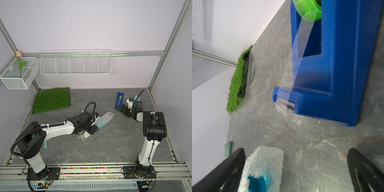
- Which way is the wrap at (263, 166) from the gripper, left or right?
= left
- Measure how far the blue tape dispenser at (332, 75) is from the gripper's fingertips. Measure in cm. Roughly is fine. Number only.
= 7
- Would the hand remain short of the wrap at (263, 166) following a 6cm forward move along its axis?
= no
